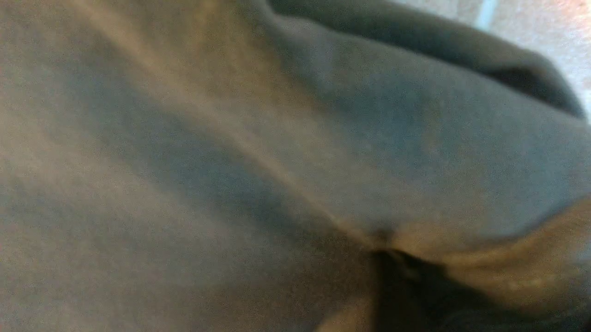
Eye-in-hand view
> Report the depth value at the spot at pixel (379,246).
Close to 11.8 cm.
